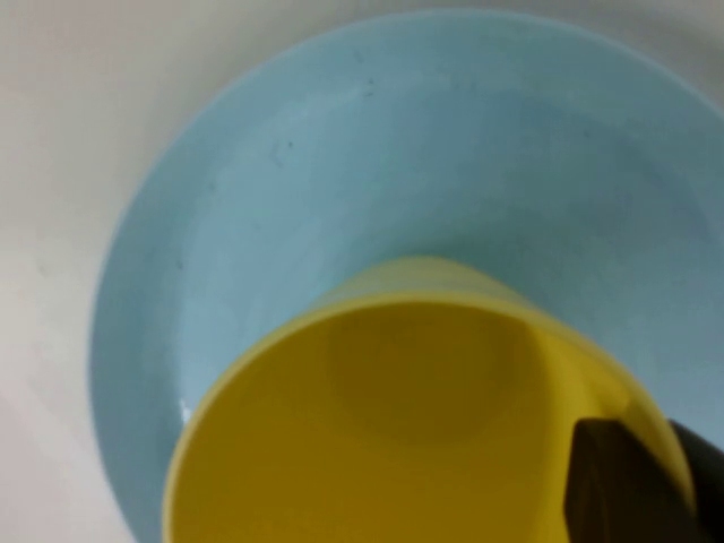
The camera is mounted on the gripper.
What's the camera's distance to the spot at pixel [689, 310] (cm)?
It's 20.1 centimetres away.
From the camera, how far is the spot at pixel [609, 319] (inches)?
It's about 8.1 inches away.
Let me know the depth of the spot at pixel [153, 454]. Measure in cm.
Looks like 23.6 centimetres.
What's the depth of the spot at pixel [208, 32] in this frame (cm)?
I'd estimate 22.0 centimetres.
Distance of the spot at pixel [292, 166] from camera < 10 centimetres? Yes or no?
No
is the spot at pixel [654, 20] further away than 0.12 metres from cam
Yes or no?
Yes
